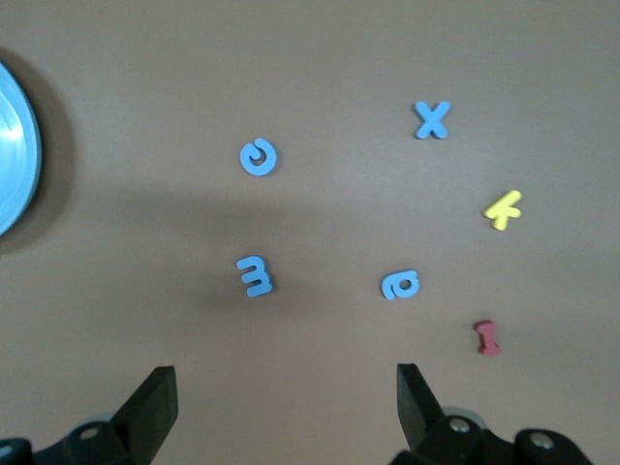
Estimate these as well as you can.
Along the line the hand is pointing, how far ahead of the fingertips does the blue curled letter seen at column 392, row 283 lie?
0.178 meters
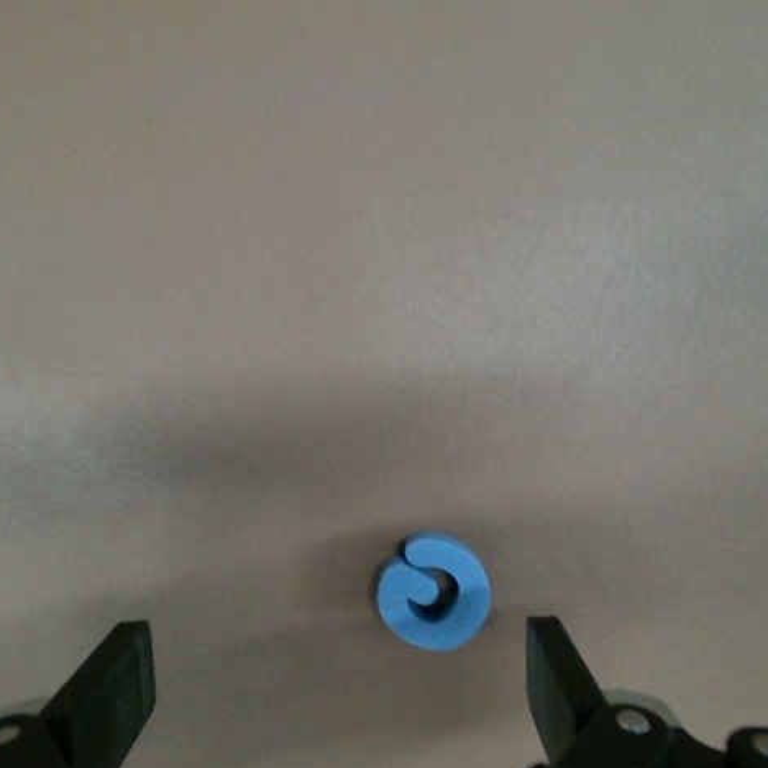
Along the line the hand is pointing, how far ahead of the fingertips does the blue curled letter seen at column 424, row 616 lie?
0.022 meters
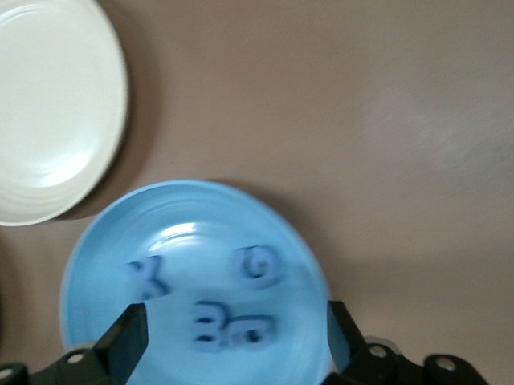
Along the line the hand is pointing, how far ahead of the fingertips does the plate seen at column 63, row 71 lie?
0.113 meters
